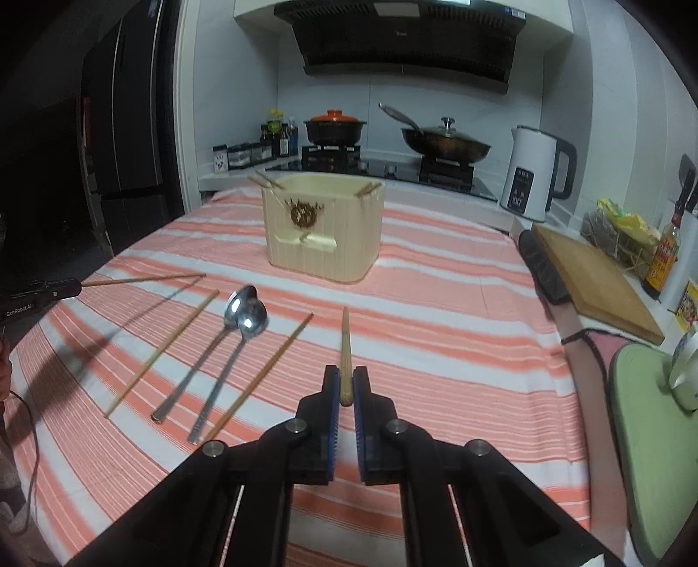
Report the depth value at the spot at pixel <396, 187>. [inches]
25.7 inches

What distance separates the spot at pixel <314, 195> from the spot at pixel <396, 187>? [inches]
16.3 inches

distance camera the spot at pixel <295, 104>
[inches]
42.0 inches

